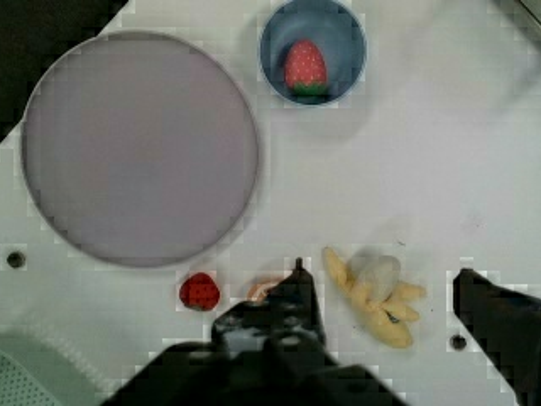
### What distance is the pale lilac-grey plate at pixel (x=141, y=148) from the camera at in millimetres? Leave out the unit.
583

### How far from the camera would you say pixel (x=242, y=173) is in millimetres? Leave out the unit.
580

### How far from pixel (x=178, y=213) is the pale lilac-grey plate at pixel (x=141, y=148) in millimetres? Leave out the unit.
84

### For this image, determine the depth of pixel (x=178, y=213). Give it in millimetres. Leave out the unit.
581

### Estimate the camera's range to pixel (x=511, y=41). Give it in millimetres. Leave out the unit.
579

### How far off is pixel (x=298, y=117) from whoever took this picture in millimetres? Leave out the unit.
582

